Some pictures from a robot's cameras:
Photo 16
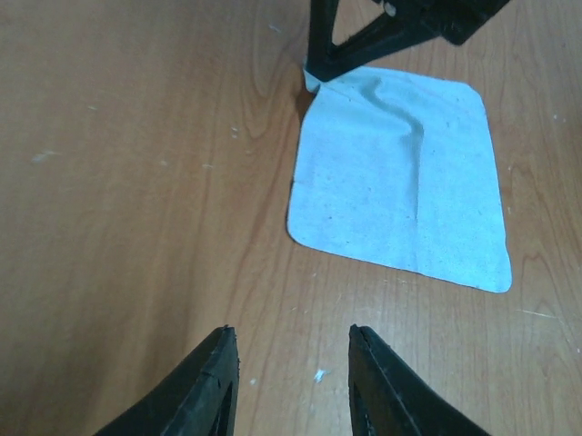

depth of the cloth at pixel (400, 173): 20.0 cm
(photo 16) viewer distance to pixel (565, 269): 21.8 cm
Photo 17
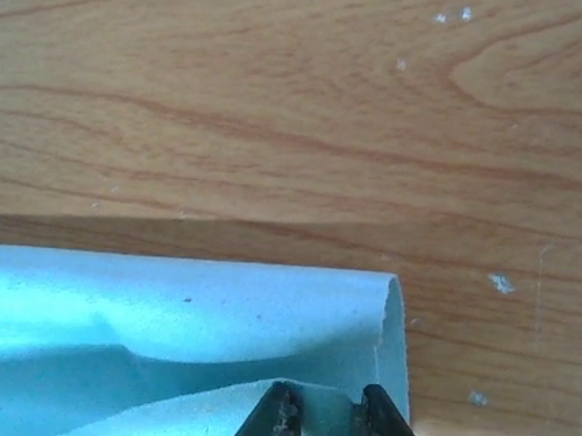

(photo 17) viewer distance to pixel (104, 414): 10.8 cm
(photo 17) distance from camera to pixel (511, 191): 9.3 cm
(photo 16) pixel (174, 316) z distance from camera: 13.9 cm
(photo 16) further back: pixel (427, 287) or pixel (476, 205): pixel (476, 205)
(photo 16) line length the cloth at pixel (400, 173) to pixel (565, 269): 12.4 cm
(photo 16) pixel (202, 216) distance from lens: 15.6 cm
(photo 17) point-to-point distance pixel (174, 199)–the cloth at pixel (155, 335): 2.8 cm
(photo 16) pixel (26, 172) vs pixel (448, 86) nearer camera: pixel (26, 172)
